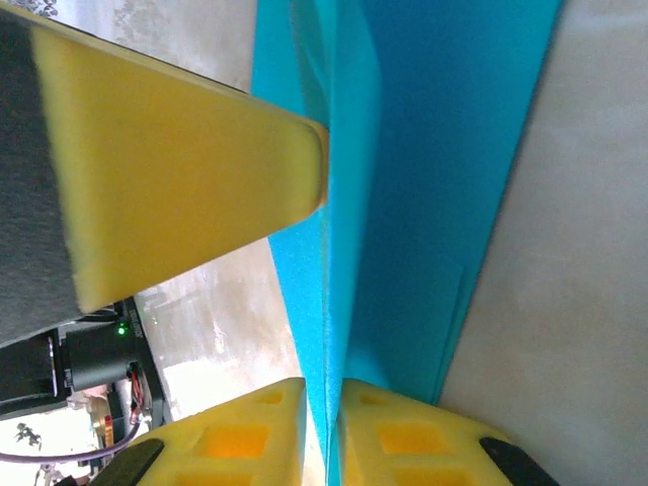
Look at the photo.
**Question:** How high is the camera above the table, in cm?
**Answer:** 6.0 centimetres

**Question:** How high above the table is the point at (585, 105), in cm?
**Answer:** 0.0 centimetres

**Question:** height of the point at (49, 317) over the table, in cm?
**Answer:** 6.3 centimetres

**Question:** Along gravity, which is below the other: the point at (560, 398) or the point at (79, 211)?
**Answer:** The point at (560, 398)

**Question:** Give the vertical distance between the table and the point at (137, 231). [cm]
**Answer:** 5.1 centimetres

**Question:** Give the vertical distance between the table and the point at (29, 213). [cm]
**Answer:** 6.3 centimetres

